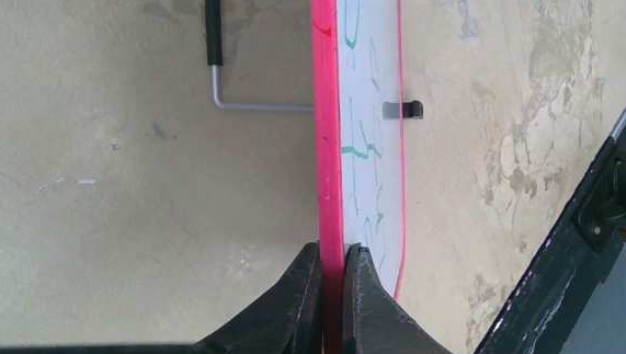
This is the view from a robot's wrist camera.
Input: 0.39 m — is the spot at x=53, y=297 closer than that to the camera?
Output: yes
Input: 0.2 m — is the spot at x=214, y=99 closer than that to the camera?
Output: no
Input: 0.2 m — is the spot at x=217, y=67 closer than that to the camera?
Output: no
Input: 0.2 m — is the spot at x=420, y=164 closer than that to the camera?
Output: no
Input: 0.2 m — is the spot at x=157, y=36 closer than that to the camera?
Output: no
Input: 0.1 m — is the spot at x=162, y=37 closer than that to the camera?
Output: no
